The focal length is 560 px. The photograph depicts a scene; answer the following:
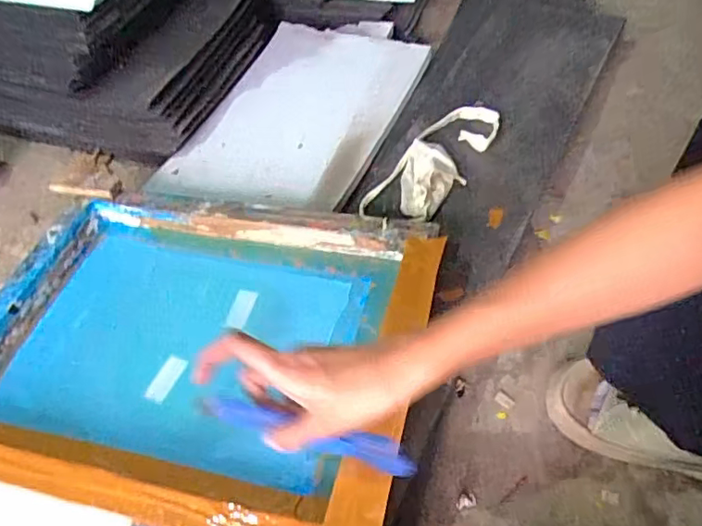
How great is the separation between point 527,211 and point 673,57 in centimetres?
53.1

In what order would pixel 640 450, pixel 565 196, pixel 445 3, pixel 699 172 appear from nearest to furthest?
pixel 699 172
pixel 640 450
pixel 565 196
pixel 445 3

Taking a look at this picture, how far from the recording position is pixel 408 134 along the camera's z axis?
78.6 cm

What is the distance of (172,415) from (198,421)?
0.088 ft

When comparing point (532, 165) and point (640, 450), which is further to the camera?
point (532, 165)

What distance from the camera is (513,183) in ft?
2.460

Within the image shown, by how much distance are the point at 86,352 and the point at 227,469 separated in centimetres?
23.1

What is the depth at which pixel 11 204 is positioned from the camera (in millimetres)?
811

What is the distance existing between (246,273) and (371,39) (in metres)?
0.491

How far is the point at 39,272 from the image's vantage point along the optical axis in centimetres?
64.0

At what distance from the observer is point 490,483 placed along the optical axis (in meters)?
0.549

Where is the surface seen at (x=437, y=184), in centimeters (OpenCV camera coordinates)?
(10.9, -9.8, 70.8)

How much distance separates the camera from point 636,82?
95.7 centimetres

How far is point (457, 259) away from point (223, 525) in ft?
1.203

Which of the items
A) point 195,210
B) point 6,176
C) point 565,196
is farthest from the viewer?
point 6,176

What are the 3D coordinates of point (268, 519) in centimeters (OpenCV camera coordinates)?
(-6.5, 20.2, 43.4)

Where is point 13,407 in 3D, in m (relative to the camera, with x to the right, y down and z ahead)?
(-0.348, 0.149, 0.575)

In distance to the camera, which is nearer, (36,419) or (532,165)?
(36,419)

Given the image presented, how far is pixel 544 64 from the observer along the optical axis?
90.9cm

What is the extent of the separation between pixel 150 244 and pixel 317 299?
23.3 cm

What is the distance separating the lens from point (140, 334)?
0.621m

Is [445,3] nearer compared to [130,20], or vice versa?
[130,20]

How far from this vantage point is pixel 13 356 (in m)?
0.611
